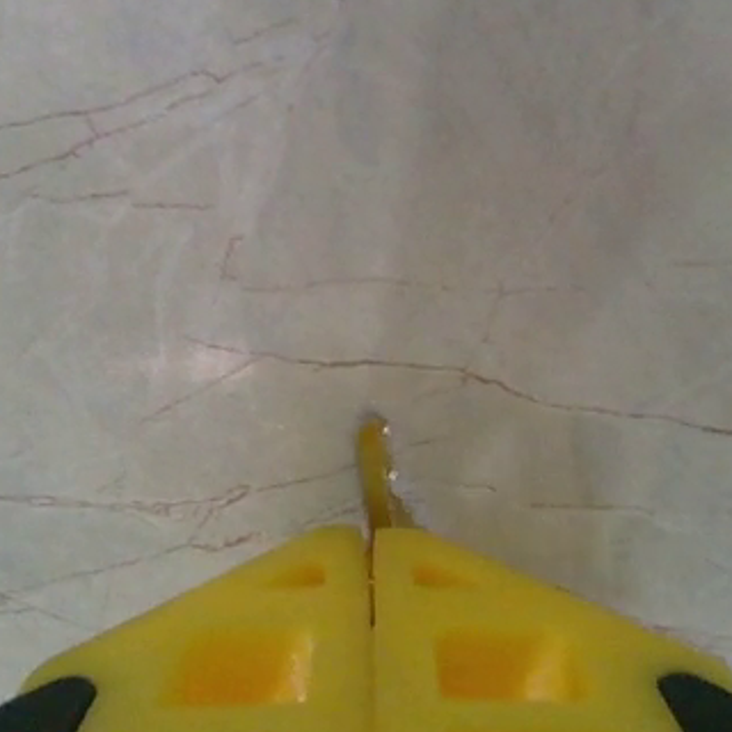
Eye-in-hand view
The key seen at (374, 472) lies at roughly 0.09 meters from the camera.
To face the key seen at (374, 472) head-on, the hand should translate 0.00 meters to the right and 0.01 meters up.
